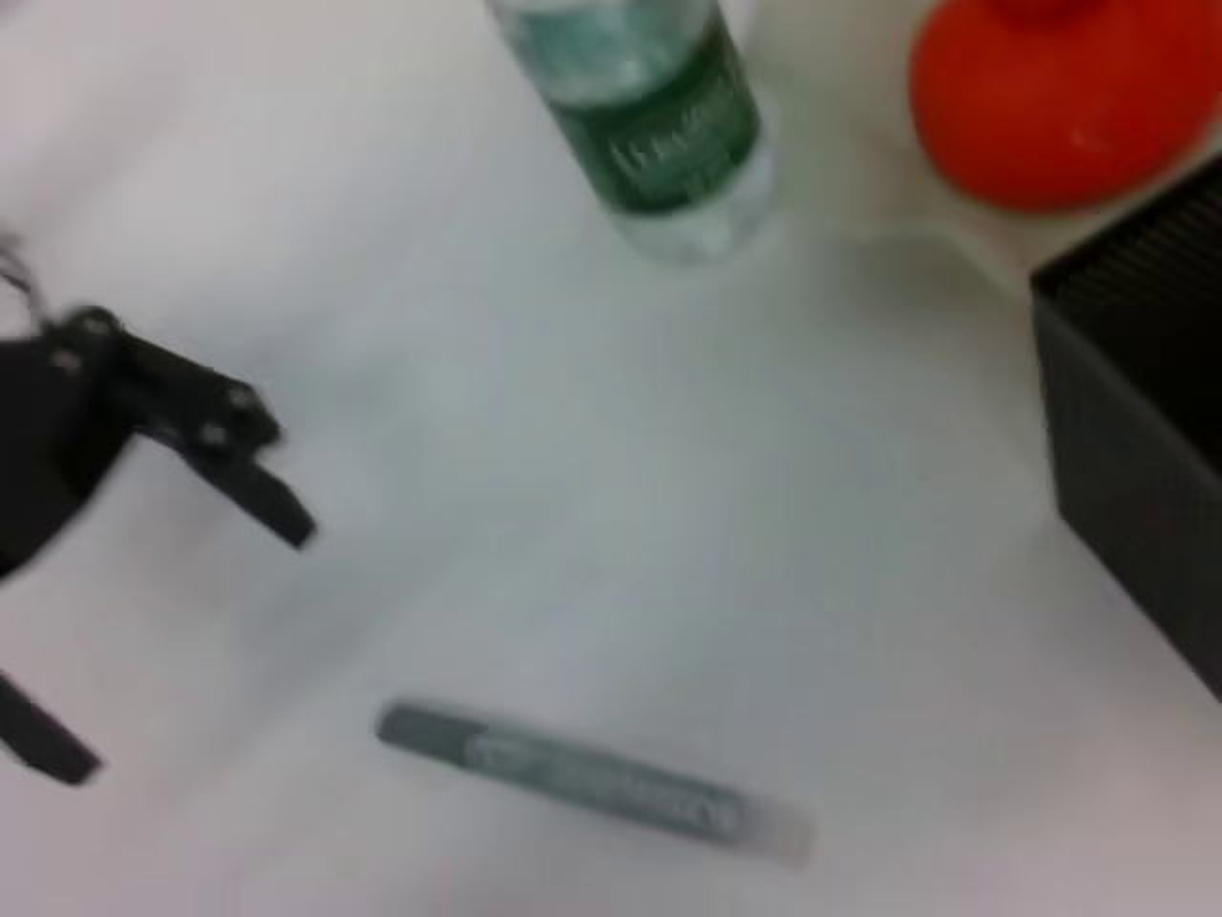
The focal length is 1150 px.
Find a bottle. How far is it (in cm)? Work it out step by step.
Pixel: (659, 117)
Opposite edges: (571, 149), (736, 50)
Apparent size = √((736 - 571)² + (149 - 50)²) = 192 px
True size ≈ 5.7 cm
Distance from the camera = focal length · true size / apparent size = 1150 · 5.7 / 192 = 34.1 cm
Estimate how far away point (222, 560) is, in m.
0.41
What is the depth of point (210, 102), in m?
0.55
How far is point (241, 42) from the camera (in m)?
0.57
